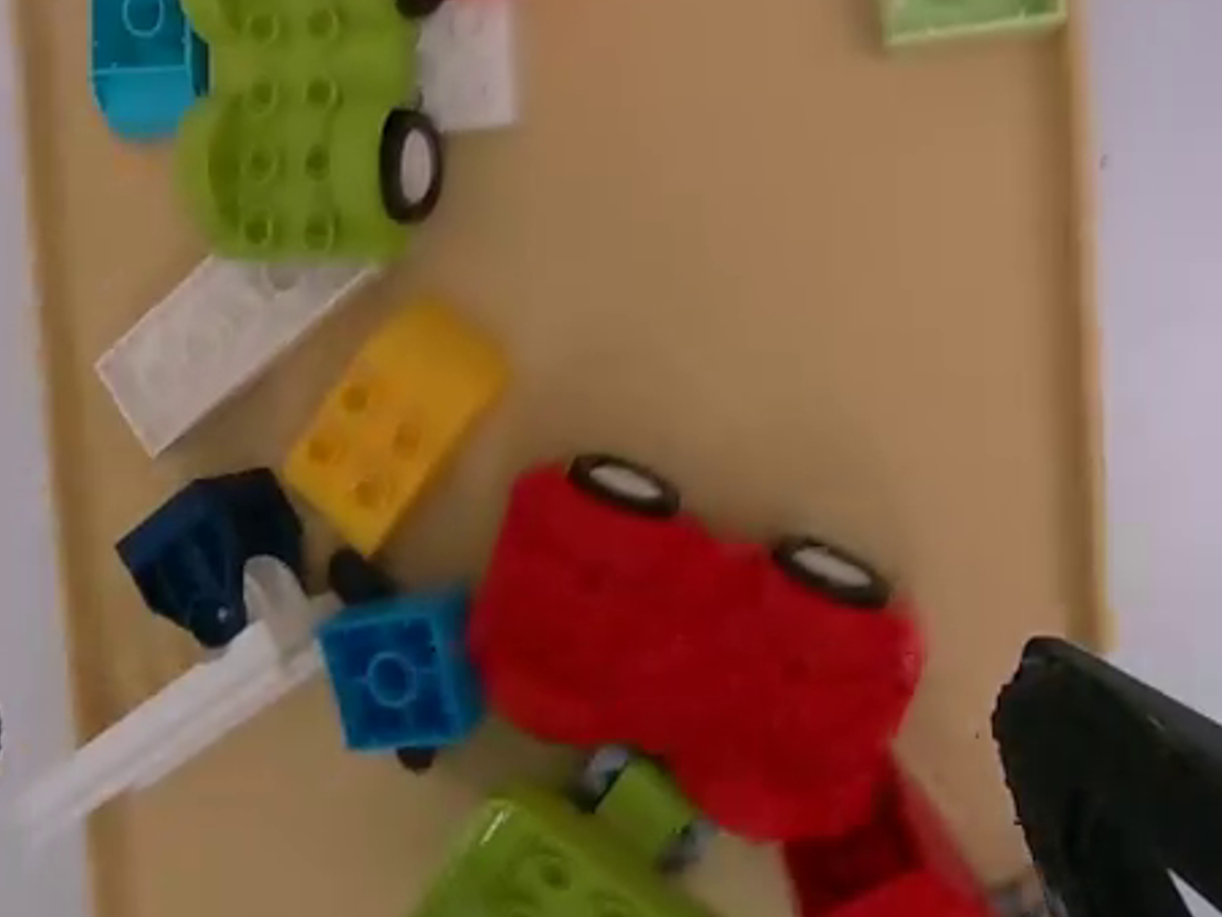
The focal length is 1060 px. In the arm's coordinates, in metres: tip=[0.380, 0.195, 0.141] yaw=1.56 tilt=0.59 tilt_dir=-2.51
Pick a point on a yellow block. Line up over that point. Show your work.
Yellow block: pixel (398, 423)
Going straight down, the gripper lands at: (750, 464)
Offset right in the picture ~ -0.079 m
Offset up in the picture ~ 0.010 m
Picture right, in the arm's axes = (cos(yaw), sin(yaw)) = (cos(1.56), sin(1.56)) = (0.011, 1.000)
Picture up, in the arm's axes = (-sin(yaw), cos(yaw)) = (-1.000, 0.011)
Move = offset right * picture right + offset up * picture up = -0.079 * (0.011, 1.000) + 0.010 * (-1.000, 0.011) = (-0.011, -0.079) m
New position = tip + move = (0.380, 0.195) + (-0.011, -0.079) = (0.369, 0.116) m
Distance to move = sqrt((-0.011)**2 + (-0.079)**2) = 0.080 m
Lined up before the move (within 0.02 m)? 0.080 >= 0.02, so no
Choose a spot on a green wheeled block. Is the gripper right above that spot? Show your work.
Green wheeled block: pixel (293, 63)
Going straight down, the gripper lands at: (750, 464)
Offset right in the picture ~ -0.100 m
Offset up in the picture ~ 0.096 m
Picture right, in the arm's axes = (cos(yaw), sin(yaw)) = (cos(1.56), sin(1.56)) = (0.011, 1.000)
Picture up, in the arm's axes = (-sin(yaw), cos(yaw)) = (-1.000, 0.011)
Move = offset right * picture right + offset up * picture up = -0.100 * (0.011, 1.000) + 0.096 * (-1.000, 0.011) = (-0.097, -0.099) m
New position = tip + move = (0.380, 0.195) + (-0.097, -0.099) = (0.283, 0.096) m
Distance to move = sqrt((-0.097)**2 + (-0.099)**2) = 0.139 m
Lined up (within 0.02 m)? 0.139 >= 0.02, so no
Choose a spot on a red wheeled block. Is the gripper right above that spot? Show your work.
Red wheeled block: pixel (690, 645)
Going straight down, the gripper lands at: (750, 464)
Offset right in the picture ~ -0.010 m
Offset up in the picture ~ -0.036 m
Picture right, in the arm's axes = (cos(yaw), sin(yaw)) = (cos(1.56), sin(1.56)) = (0.011, 1.000)
Picture up, in the arm's axes = (-sin(yaw), cos(yaw)) = (-1.000, 0.011)
Move = offset right * picture right + offset up * picture up = -0.010 * (0.011, 1.000) + (-0.036) * (-1.000, 0.011) = (0.036, -0.010) m
New position = tip + move = (0.380, 0.195) + (0.036, -0.010) = (0.416, 0.185) m
Distance to move = sqrt(0.036**2 + (-0.010)**2) = 0.037 m
Lined up (within 0.02 m)? 0.037 >= 0.02, so no
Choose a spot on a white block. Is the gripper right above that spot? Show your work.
White block: pixel (231, 347)
Going straight down, the gripper lands at: (750, 464)
Offset right in the picture ~ -0.131 m
Offset up in the picture ~ 0.029 m
Picture right, in the arm's axes = (cos(yaw), sin(yaw)) = (cos(1.56), sin(1.56)) = (0.011, 1.000)
Picture up, in the arm's axes = (-sin(yaw), cos(yaw)) = (-1.000, 0.011)
Move = offset right * picture right + offset up * picture up = -0.131 * (0.011, 1.000) + 0.029 * (-1.000, 0.011) = (-0.030, -0.131) m
New position = tip + move = (0.380, 0.195) + (-0.030, -0.131) = (0.350, 0.064) m
Distance to move = sqrt((-0.030)**2 + (-0.131)**2) = 0.134 m
Lined up (within 0.02 m)? 0.134 >= 0.02, so no
